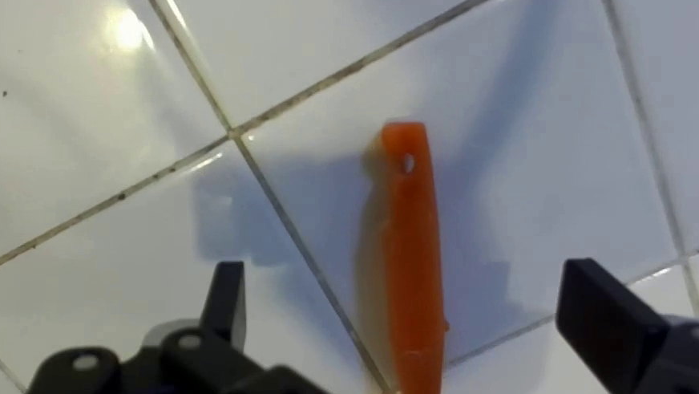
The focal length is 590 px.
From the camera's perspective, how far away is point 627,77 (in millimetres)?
186

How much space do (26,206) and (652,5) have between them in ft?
0.64

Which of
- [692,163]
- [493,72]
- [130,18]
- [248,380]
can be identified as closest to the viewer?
[248,380]

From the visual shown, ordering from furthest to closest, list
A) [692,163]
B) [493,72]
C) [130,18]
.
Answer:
[692,163] → [493,72] → [130,18]

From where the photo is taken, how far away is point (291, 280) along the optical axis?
197mm

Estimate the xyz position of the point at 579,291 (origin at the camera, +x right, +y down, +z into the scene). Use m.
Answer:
(0.058, 0.024, 0.155)

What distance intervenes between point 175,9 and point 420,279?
111 mm

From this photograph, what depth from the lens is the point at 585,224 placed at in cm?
20.4

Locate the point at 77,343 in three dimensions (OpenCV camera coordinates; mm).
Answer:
(-94, 51, 195)

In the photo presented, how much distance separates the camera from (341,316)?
0.671 ft

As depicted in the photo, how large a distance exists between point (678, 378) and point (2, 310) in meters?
0.19

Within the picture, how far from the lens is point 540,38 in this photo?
0.18 metres

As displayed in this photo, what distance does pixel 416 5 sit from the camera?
169 mm

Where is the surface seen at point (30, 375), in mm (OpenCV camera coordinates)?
(-113, 63, 197)

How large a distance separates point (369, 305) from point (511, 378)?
0.06 meters

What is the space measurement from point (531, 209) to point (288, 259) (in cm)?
8.1

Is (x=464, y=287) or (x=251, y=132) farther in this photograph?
(x=464, y=287)

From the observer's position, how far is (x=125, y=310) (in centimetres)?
19.3

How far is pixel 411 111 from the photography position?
0.18 meters

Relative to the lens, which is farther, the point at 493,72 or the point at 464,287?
the point at 464,287

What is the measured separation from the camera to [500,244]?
0.664ft

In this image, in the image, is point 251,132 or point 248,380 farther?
point 251,132

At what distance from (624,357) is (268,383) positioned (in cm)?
8.5
